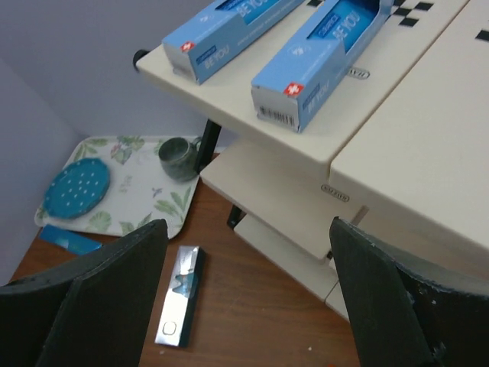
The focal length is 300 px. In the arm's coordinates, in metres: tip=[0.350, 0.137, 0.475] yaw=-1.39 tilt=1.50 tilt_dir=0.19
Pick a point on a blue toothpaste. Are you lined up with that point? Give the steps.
Blue toothpaste: pixel (347, 21)
Going straight down, the gripper lands at: (309, 350)
Gap right in the image ≈ 0.079 m
Gap up in the image ≈ 0.166 m
Image right, in the arm's axes = (cos(yaw), sin(yaw)) = (cos(-1.39), sin(-1.39)) = (0.180, -0.984)
Image up, in the arm's axes = (-sin(yaw), cos(yaw)) = (0.984, 0.180)
Move = gap right × image right + gap up × image up = 0.079 × (0.180, -0.984) + 0.166 × (0.984, 0.180) = (0.178, -0.048) m
New position = tip + move = (0.350, 0.137) + (0.178, -0.048) = (0.528, 0.089) m
Length of the move = √(0.178² + (-0.048)²) = 0.184 m
Lined up (within 0.02 m)? 0.184 ≥ 0.02, so no
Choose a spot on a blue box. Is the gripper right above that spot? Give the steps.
Blue box: pixel (291, 88)
Going straight down, the gripper lands at: (309, 350)
Gap right in the image ≈ 0.030 m, after correcting for the viewing angle (in raw pixels, the point is left of the landing spot)
Gap up in the image ≈ 0.087 m
Image right, in the arm's axes = (cos(yaw), sin(yaw)) = (cos(-1.39), sin(-1.39)) = (0.180, -0.984)
Image up, in the arm's axes = (-sin(yaw), cos(yaw)) = (0.984, 0.180)
Move = gap right × image right + gap up × image up = 0.030 × (0.180, -0.984) + 0.087 × (0.984, 0.180) = (0.091, -0.014) m
New position = tip + move = (0.350, 0.137) + (0.091, -0.014) = (0.441, 0.123) m
Length of the move = √(0.091² + (-0.014)²) = 0.092 m
Lined up (within 0.02 m)? 0.092 ≥ 0.02, so no
